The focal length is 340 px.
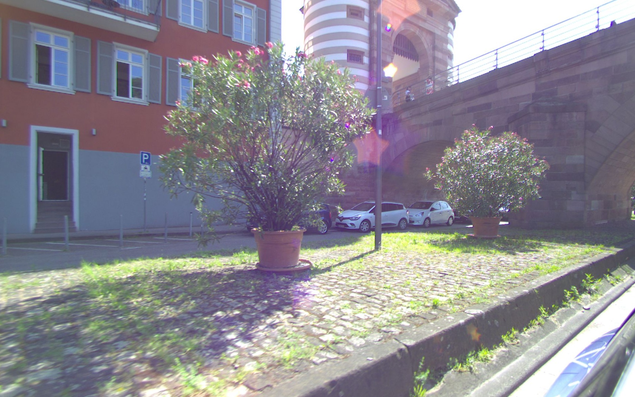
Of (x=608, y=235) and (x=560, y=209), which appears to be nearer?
(x=608, y=235)

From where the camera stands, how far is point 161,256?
28.8 feet

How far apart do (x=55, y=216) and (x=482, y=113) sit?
733 inches

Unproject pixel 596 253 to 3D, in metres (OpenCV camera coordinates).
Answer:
(5.35, 1.01, 6.53)

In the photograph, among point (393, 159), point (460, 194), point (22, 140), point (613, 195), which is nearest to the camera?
point (460, 194)

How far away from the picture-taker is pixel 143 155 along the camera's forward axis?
13158 mm

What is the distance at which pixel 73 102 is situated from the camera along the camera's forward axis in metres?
13.1

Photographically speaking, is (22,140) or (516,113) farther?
(516,113)

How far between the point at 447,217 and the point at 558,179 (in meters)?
7.47

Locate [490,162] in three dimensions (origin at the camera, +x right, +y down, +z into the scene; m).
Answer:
(4.33, -0.86, 8.46)

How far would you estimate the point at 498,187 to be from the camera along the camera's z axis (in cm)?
875

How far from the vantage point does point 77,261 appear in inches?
322

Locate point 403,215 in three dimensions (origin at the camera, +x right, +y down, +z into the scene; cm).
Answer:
(440, 82, 1724)

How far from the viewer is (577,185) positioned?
12.5m

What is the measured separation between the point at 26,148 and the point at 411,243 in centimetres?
1388

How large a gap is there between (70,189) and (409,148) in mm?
16535

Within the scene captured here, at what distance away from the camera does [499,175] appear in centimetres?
885

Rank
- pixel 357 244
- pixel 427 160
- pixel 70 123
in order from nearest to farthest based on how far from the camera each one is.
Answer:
pixel 357 244 < pixel 70 123 < pixel 427 160

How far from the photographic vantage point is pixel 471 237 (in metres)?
9.21

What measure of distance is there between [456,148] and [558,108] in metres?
6.41

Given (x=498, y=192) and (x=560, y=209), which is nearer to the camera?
(x=498, y=192)

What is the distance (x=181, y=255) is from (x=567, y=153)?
1376 cm

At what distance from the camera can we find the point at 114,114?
13896 millimetres
